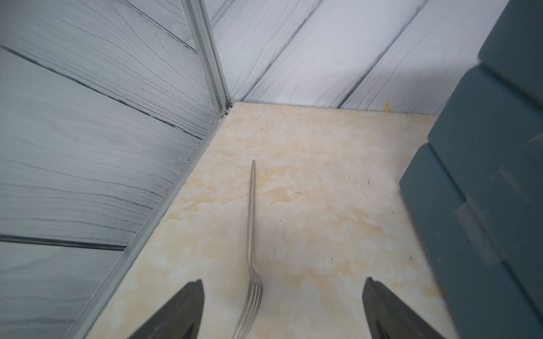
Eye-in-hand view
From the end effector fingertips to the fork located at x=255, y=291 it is 12.1 centimeters.
